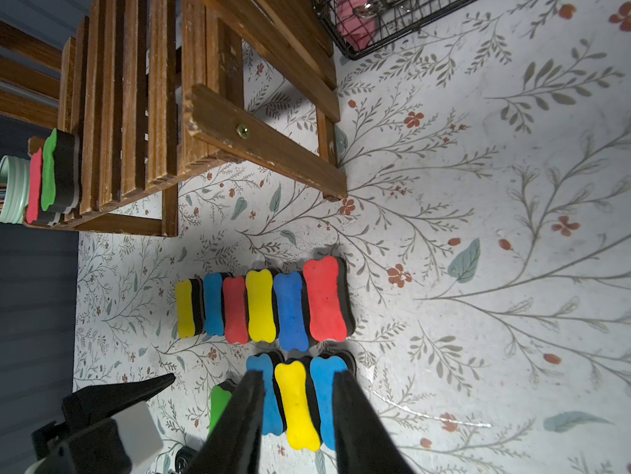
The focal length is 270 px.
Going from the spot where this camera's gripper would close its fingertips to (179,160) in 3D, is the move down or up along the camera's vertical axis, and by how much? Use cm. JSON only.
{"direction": "up", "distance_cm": 9.6}

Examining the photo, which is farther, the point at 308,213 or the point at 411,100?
the point at 308,213

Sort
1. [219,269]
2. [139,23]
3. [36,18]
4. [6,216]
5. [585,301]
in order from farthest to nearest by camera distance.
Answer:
[36,18], [6,216], [219,269], [139,23], [585,301]

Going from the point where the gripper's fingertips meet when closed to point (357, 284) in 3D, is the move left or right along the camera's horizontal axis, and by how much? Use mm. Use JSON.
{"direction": "right", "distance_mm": 44}

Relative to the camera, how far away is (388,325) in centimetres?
23.8

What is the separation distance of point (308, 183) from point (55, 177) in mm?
230

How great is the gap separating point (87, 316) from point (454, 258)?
0.712m

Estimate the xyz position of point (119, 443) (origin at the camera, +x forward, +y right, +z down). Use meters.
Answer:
(0.140, -0.107, 0.105)

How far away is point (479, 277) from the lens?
20.8 cm

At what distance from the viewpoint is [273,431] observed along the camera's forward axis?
0.873ft

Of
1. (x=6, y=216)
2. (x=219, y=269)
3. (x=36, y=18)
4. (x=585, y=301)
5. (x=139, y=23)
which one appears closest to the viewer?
(x=585, y=301)

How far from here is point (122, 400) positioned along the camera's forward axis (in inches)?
8.41

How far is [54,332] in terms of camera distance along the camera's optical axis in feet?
1.906

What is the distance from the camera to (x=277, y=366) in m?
0.268

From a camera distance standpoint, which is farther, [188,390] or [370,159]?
[188,390]

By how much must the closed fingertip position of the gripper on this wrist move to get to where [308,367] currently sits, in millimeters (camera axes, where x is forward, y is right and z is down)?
(159, -2, 67)

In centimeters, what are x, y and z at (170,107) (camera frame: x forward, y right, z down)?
(17.3, -9.8, -8.2)

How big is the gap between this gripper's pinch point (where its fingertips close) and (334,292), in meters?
0.148

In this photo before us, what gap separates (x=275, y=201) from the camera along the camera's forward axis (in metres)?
0.313

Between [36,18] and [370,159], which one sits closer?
[370,159]

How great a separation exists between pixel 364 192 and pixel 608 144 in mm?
161

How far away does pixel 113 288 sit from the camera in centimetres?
50.4

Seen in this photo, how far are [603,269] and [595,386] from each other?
67mm

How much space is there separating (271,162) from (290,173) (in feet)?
0.074

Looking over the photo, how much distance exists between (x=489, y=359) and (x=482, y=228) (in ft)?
0.290

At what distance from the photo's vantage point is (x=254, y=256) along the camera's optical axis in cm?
32.3

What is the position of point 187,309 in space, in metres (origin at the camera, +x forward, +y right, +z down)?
(0.347, -0.172, 0.091)
